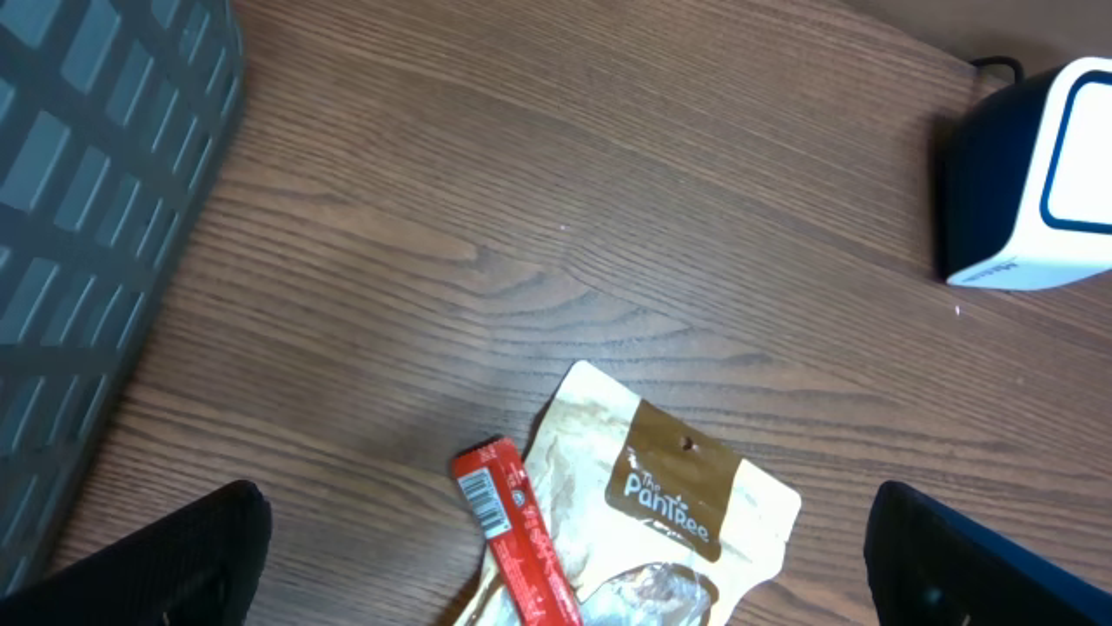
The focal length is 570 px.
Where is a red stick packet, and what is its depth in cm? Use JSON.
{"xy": [489, 470], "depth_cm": 28.2}
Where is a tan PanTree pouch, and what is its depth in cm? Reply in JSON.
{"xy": [669, 515], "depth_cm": 28.8}
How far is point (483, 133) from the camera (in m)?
0.32
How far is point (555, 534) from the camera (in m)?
0.28
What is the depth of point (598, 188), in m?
0.33
